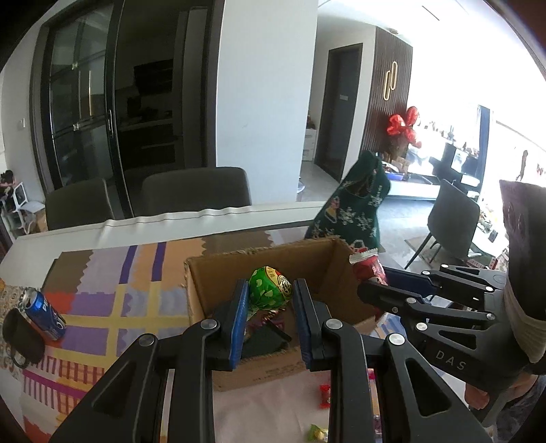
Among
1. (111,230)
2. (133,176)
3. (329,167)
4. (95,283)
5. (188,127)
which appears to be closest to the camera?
(95,283)

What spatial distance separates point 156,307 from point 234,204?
0.428 m

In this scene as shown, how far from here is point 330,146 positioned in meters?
3.283

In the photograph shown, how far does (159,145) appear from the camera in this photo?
2671mm

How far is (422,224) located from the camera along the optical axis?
213.1 centimetres

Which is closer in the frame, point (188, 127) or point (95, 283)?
point (95, 283)

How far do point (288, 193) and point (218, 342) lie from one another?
156.3 centimetres

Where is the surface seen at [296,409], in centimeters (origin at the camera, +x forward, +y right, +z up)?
(22.2, 3.8, -26.0)

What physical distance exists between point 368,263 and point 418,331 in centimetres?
8.8

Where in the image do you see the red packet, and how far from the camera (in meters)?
(370, 269), 0.163 meters

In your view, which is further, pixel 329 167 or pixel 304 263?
pixel 329 167

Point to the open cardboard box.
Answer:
(218,272)

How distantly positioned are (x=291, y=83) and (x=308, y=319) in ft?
4.578

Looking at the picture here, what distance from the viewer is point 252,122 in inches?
46.74

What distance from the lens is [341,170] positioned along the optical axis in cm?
288.5

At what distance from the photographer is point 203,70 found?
960 millimetres

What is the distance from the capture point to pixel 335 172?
3164mm

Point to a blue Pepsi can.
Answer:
(43, 313)

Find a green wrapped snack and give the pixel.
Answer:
(269, 286)

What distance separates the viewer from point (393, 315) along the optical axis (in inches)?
14.30

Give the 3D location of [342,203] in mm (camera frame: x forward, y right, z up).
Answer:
(395, 143, 55)
